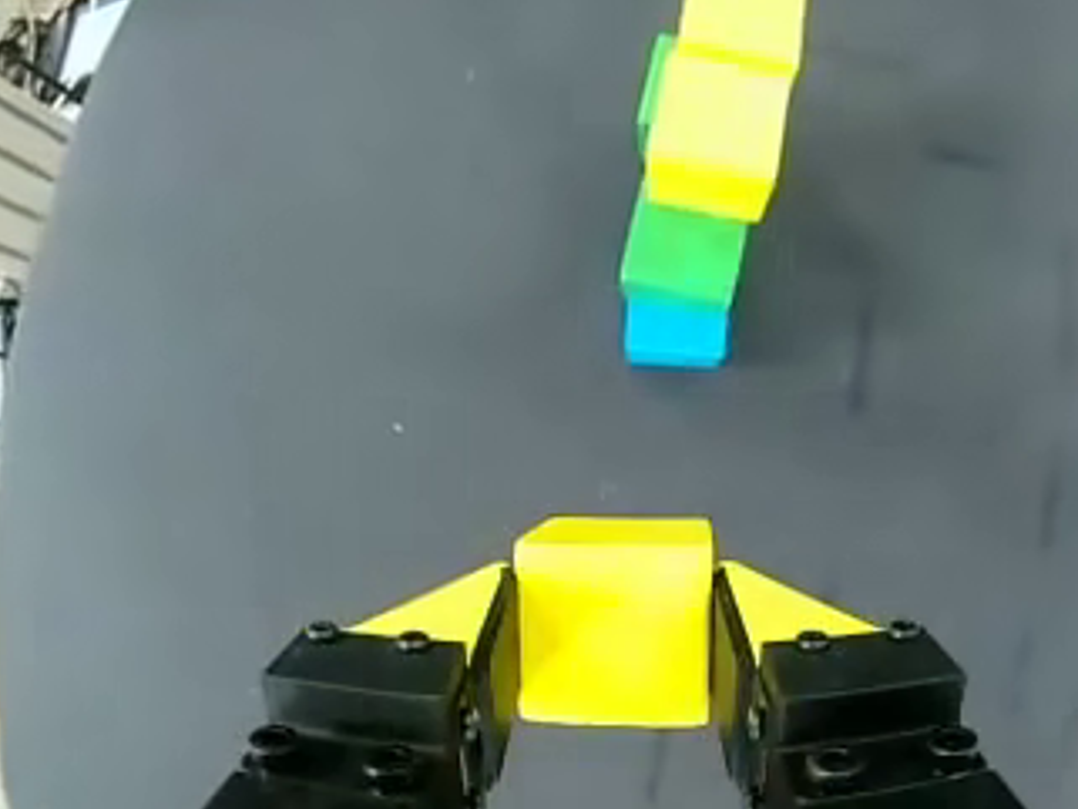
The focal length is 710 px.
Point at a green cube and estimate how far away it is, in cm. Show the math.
Location: (680, 253)
Endpoints: (626, 242), (741, 268)
Size in the image = √((741 - 626)² + (268 - 242)²) = 118 px
True size ≈ 3.1 cm
Distance = focal length × true size / size in the image = 710 × 3.1 / 118 = 18.7 cm
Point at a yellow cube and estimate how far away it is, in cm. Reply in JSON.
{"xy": [740, 18], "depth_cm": 16.4}
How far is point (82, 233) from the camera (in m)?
0.261
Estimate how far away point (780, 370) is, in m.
0.236
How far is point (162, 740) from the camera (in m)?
0.218
